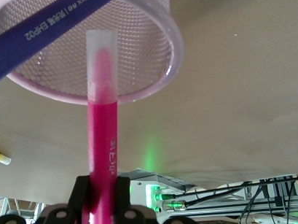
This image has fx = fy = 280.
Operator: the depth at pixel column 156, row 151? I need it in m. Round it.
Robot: 0.55
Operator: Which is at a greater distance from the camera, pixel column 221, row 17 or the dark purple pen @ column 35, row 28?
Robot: pixel column 221, row 17
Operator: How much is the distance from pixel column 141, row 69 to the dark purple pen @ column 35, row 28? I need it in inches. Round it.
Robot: 2
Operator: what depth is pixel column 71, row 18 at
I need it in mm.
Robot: 125
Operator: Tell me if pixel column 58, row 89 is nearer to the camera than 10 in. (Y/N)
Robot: Y
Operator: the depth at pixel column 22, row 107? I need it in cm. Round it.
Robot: 38
